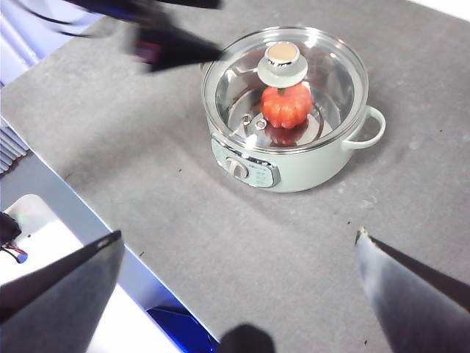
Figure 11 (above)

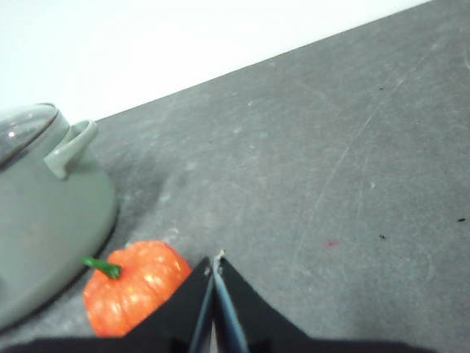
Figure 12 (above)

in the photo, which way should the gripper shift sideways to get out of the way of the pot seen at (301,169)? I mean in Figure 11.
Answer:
left
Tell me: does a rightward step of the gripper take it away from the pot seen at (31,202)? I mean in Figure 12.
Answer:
Yep
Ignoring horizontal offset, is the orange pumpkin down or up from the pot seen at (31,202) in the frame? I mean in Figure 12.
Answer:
down
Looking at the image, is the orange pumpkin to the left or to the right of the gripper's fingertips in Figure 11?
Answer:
right
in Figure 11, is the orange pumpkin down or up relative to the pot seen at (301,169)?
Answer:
up
